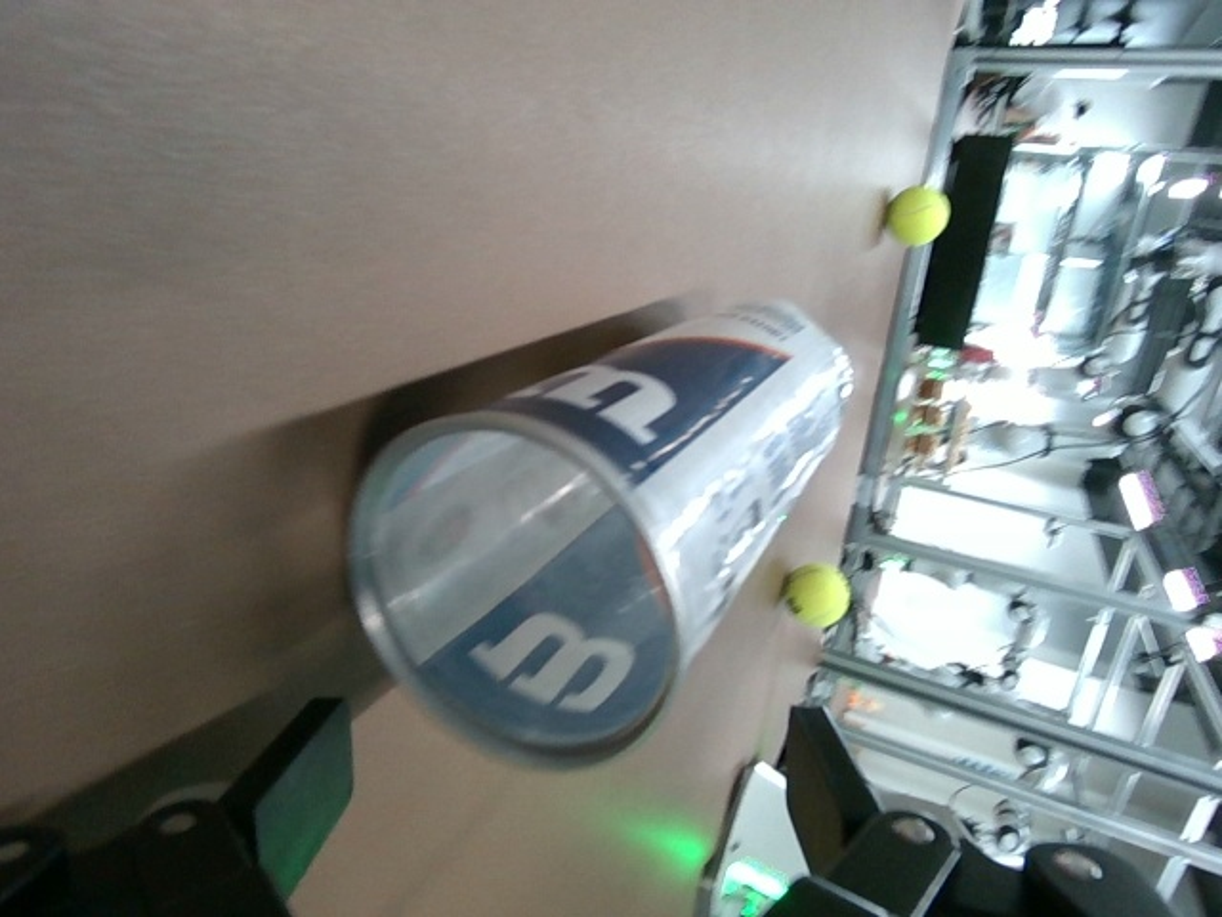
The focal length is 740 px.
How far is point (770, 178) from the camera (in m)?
0.383
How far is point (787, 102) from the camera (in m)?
0.381
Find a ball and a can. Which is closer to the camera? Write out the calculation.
Ball: at (919, 211), depth ≈ 82.5 cm
Can: at (558, 539), depth ≈ 19.2 cm
Depths: 19.2 < 82.5
Closer: can
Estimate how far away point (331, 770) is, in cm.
14.1
